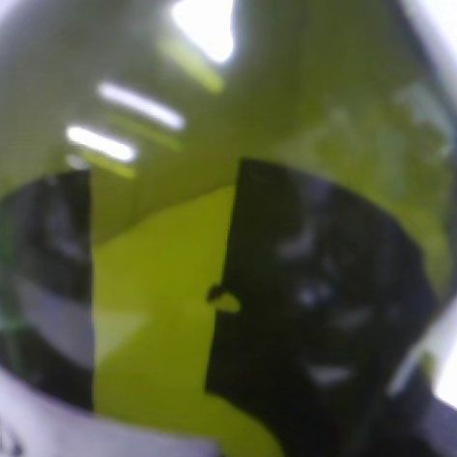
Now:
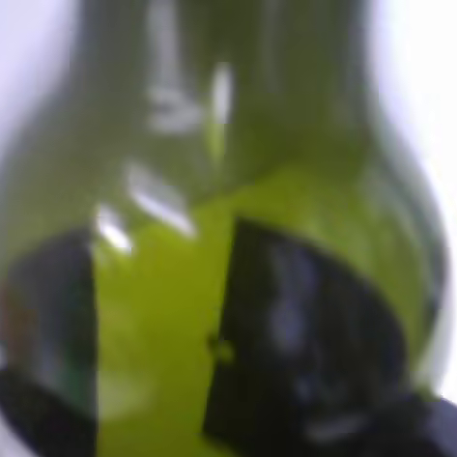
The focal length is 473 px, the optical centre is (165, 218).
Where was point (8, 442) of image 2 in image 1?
on the gripper
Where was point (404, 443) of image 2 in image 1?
on the gripper
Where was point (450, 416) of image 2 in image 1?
on the gripper
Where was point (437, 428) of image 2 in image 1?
on the gripper
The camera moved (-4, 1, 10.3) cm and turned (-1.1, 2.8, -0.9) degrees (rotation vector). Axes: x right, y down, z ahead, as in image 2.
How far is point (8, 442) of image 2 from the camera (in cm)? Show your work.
Match in image 1: it moves with the camera, so can't triangulate
Depth by eye: about 8.9 cm
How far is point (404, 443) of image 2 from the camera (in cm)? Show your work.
Match in image 1: it moves with the camera, so can't triangulate
Depth by eye: about 6.9 cm
